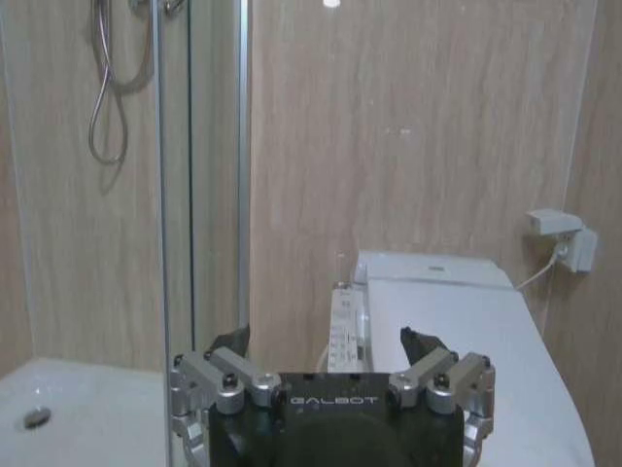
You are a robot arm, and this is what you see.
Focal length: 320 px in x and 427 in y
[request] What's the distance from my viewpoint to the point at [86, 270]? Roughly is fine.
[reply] Maybe 1.16 meters.
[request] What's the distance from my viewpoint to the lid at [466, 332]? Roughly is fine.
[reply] Maybe 0.69 meters.
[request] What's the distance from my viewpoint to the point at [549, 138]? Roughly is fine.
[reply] Maybe 1.01 meters.
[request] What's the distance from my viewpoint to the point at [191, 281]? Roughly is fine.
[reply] Maybe 0.76 meters.
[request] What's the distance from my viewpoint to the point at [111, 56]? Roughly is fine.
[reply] Maybe 1.08 meters.
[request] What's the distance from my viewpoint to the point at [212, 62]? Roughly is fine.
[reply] Maybe 0.98 meters.
